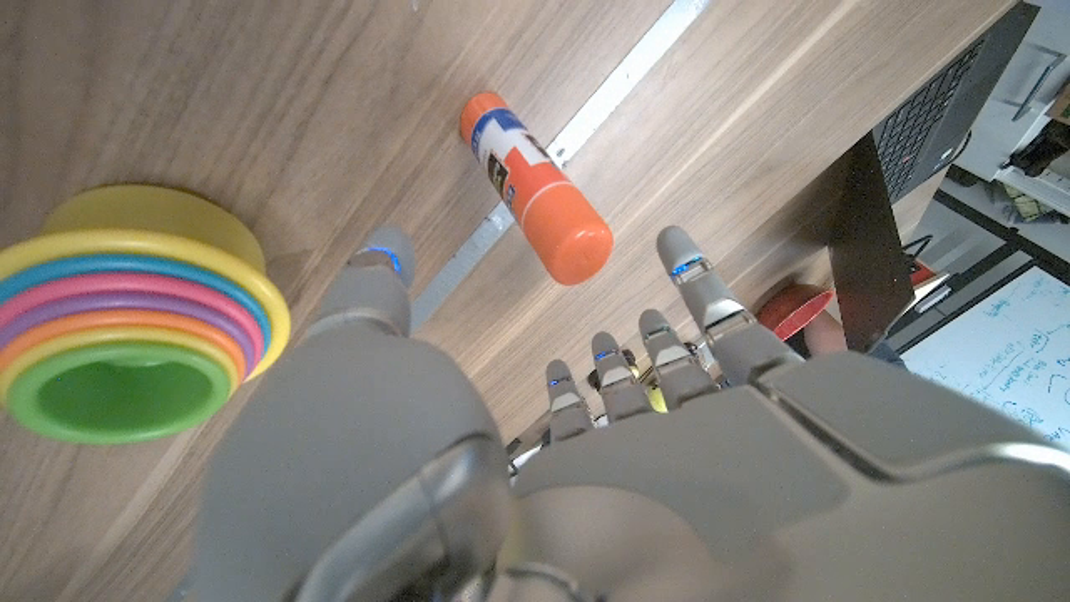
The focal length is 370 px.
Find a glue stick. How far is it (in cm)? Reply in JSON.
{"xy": [562, 224], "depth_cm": 12.9}
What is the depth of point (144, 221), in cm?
12.8
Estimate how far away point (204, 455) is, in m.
0.266
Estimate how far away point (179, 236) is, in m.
0.129
